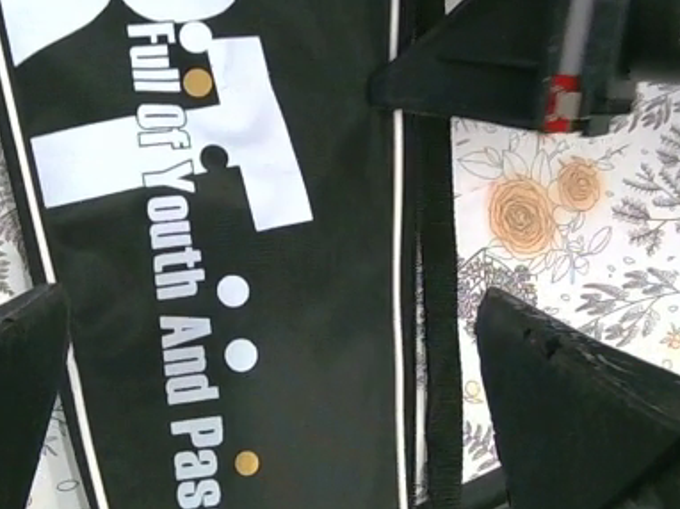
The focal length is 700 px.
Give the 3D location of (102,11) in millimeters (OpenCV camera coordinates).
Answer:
(-95, -98, 265)

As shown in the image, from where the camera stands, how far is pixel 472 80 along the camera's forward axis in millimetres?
281

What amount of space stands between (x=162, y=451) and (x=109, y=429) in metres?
0.021

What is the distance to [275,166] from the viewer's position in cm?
27.7

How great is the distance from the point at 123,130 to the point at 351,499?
6.55 inches

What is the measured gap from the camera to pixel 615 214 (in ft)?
1.257

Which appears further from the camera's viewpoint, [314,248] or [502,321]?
[314,248]

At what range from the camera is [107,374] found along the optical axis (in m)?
0.250

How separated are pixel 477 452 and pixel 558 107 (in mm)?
169

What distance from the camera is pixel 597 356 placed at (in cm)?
10.7

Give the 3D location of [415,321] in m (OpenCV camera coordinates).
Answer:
(0.032, 0.028, 0.306)

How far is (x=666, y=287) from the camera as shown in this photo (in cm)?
39.0

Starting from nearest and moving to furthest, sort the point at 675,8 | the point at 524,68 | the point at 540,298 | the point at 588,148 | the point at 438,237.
the point at 675,8 < the point at 524,68 < the point at 438,237 < the point at 540,298 < the point at 588,148

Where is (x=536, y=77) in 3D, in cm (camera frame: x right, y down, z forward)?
(7.4, -6.8, 26.7)

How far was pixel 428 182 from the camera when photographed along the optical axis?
0.331 m

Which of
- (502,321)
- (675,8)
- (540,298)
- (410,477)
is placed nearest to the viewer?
(502,321)

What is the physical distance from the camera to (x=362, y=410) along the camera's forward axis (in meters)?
0.281

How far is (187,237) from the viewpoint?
0.852 feet

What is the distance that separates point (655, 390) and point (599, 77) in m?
0.166

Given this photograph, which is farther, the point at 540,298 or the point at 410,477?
the point at 540,298

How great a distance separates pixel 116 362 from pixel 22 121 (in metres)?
0.099

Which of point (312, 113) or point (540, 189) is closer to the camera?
point (312, 113)

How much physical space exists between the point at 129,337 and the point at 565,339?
0.178 metres
